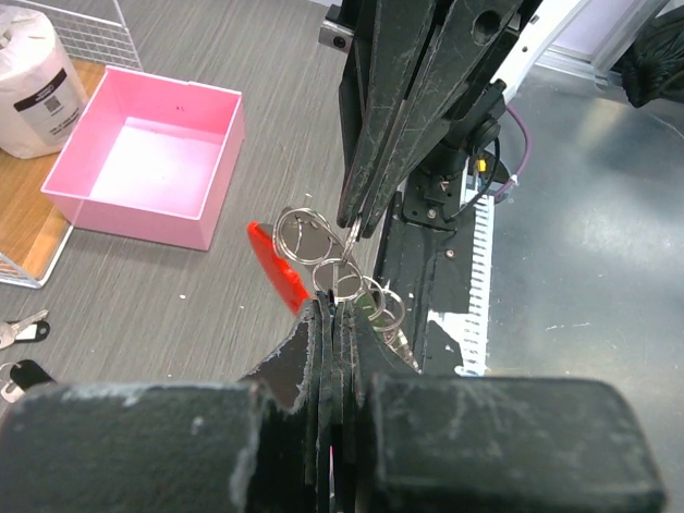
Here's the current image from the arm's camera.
Operator: The spot at 358,161 vs the spot at 124,358, which is nearer the lens?
Robot: Between the spot at 358,161 and the spot at 124,358, the lens is nearest to the spot at 358,161.
Operator: Length of the straight line joining the spot at 145,162 and the spot at 124,358? Round it.
Robot: A straight line from the spot at 145,162 to the spot at 124,358 would be 23 cm long.
Operator: Of the spot at 145,162 and the spot at 548,81, which is a longer way from the camera?
Robot: Between the spot at 145,162 and the spot at 548,81, the one lying at greater depth is the spot at 548,81.
Operator: the spot at 165,364 further than 87 cm from cam
Robot: No.
Operator: What's the depth of the spot at 319,341 in this frame? Round it.
Robot: The spot at 319,341 lies at roughly 10 cm from the camera.
